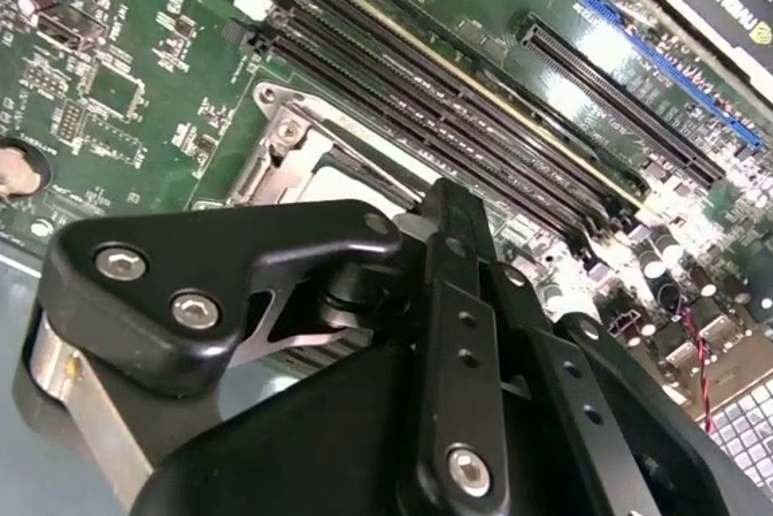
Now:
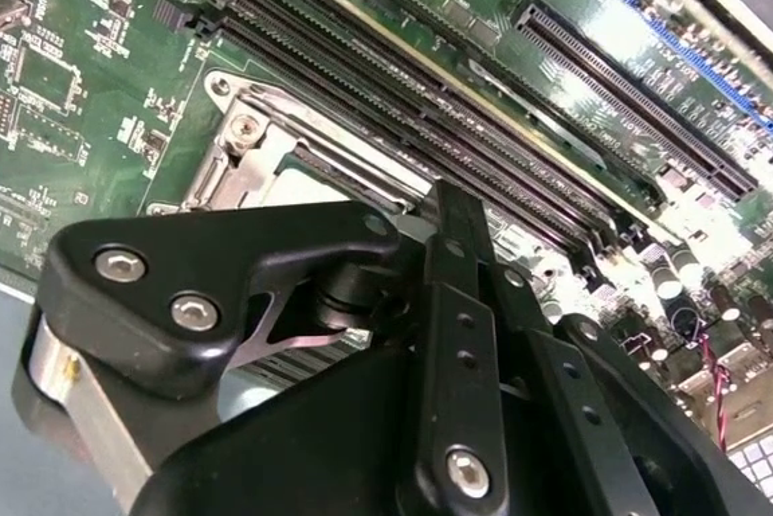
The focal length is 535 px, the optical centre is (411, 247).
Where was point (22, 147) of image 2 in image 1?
[84, 152]
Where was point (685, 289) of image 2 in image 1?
[667, 270]
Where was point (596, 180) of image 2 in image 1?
[590, 172]
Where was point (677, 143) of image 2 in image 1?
[656, 138]
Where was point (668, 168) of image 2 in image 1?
[650, 162]
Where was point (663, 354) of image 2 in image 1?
[651, 329]
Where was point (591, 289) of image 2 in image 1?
[587, 268]
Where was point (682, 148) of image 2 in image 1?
[661, 143]
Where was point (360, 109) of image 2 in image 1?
[388, 114]
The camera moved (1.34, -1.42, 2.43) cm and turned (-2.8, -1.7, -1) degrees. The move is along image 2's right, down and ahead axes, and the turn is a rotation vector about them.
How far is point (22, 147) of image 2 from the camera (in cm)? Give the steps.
Match in image 1: (84, 152)
Lens distortion: small
Without the rotation = (84, 152) rotated by (2.8, 1.7, 1) degrees = (104, 121)
Shift in x = 104 - 22 = 82 px
Pixels from centre = 104 - 411 = -307 px
Depth = (focal length × move right - pixels from centre × move ahead) / shift = (535 × 1.34 - (-307) × 2.43) / 82 = (716.9 - (-746.01)) / 82 = 1462.91 / 82 = 17.8 cm
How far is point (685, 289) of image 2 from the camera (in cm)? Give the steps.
Match in image 1: (667, 270)
Lens distortion: small
Without the rotation = (667, 270) rotated by (2.8, 1.7, 1) degrees = (686, 249)
Shift in y = 249 - 289 = -40 px
Pixels from centre = 249 - 247 = 2 px
Depth = (focal length × move down - pixels from centre × move ahead) / shift = (535 × (-1.42) - 2 × 2.43) / (-40) = (-759.7 - 4.86) / (-40) = -764.56 / (-40) = 19.1 cm
